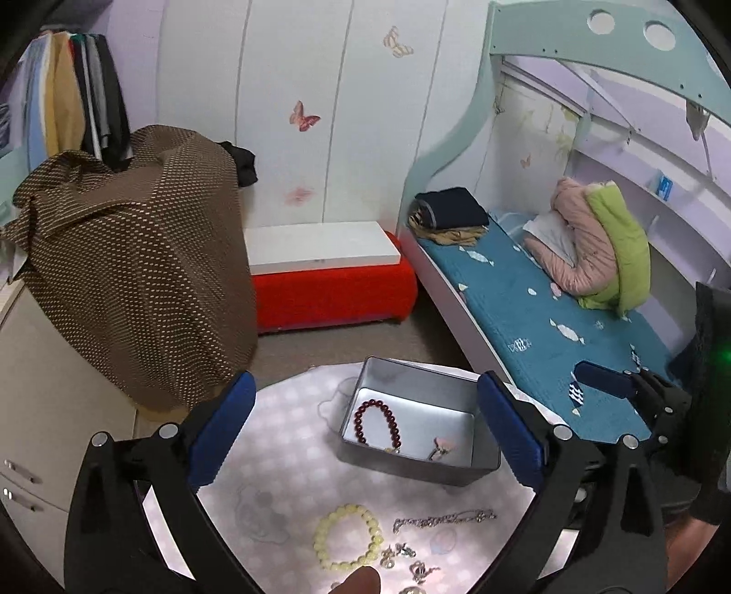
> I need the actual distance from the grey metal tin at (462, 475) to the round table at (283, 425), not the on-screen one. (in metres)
Estimated: 0.185 metres.
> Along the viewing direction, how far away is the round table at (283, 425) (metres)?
The round table at (283, 425) sits about 0.265 metres away.
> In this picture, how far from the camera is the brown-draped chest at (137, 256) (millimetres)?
It's roughly 361 millimetres from the lens.
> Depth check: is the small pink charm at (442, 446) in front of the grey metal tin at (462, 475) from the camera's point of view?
nope
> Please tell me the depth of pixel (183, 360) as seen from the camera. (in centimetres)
I'd say 50.6 centimetres.
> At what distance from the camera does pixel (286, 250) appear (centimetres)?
Estimated at 106.8 centimetres.
